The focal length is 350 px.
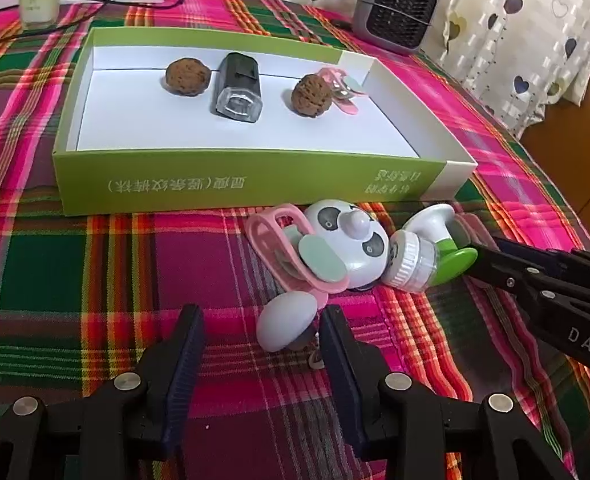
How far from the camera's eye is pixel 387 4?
400 millimetres

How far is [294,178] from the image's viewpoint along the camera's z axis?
16.1cm

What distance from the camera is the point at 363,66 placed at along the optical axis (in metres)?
0.288

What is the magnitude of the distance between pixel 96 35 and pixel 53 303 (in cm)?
18.8

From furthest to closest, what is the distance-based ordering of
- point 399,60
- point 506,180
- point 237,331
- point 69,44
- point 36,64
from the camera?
point 399,60, point 506,180, point 69,44, point 36,64, point 237,331

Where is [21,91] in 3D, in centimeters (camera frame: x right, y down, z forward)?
(-18.6, -10.2, 17.1)

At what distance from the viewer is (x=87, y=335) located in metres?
0.108

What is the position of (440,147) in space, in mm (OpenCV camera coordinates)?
(109, -66, 238)

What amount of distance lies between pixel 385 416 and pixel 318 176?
0.387 ft

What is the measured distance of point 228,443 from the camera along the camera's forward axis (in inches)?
4.04

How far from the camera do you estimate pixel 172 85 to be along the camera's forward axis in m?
0.202

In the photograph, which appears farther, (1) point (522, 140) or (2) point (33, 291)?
(1) point (522, 140)

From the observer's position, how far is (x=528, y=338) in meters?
0.179

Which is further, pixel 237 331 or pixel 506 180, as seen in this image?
pixel 506 180

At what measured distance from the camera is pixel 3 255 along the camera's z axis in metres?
0.110

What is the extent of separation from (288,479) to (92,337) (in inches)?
3.36

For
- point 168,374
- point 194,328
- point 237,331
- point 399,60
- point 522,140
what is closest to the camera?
point 168,374

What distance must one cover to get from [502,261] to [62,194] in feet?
0.698

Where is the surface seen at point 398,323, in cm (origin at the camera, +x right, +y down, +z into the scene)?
(4.9, 3.9, 15.6)

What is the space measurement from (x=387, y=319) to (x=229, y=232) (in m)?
0.083

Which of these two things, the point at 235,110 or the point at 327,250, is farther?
the point at 235,110

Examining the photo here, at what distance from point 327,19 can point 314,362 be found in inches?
20.96

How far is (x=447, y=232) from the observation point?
0.572ft
